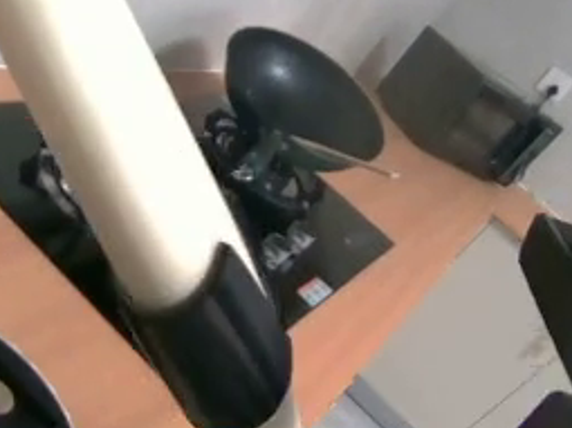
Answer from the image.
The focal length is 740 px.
> As seen in the photo, which lies farther from the camera: the surface at (460, 274) or the surface at (7, 265)? Answer in a sentence.
Looking at the surface at (460, 274) and the surface at (7, 265), the one further back is the surface at (460, 274).
> How far from the surface at (203, 28) is the surface at (373, 317), in cm? Reply in plain English.
Straight-line distance, the surface at (373, 317) to the surface at (203, 28): 56 cm.
> Need depth of the surface at (373, 317) from the camera. Use cm. Answer in a sentence.
Measured from the camera, the surface at (373, 317) is 107 cm away.
> Verify: the surface at (203, 28) has smaller depth from the camera than the surface at (469, 406).
Yes
> How far into the scene is the surface at (297, 184), counting from the camera, in cm? Answer in a sentence.
Relative to the camera, the surface at (297, 184) sits at a depth of 113 cm.
> Please report the distance between the lens and the surface at (472, 254). Use cm. Answer in a sentence.
From where the picture was taken, the surface at (472, 254) is about 207 cm away.
> Please determine how far apart the surface at (297, 184) and the surface at (7, 265) are. Use cm. Answer in a sentence.
The real-world distance between the surface at (297, 184) and the surface at (7, 265) is approximately 56 cm.
